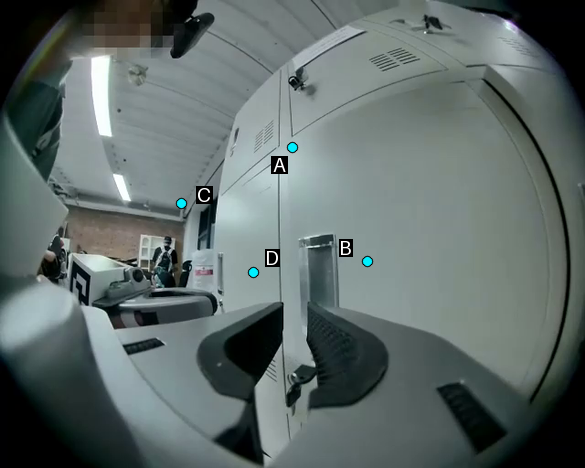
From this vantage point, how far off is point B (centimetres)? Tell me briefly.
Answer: It's roughly 13.4 centimetres from the lens.
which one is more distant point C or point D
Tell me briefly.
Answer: point C
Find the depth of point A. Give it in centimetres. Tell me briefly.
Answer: Close to 19.9 centimetres.
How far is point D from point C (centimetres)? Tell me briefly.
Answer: Roughly 439.2 centimetres.
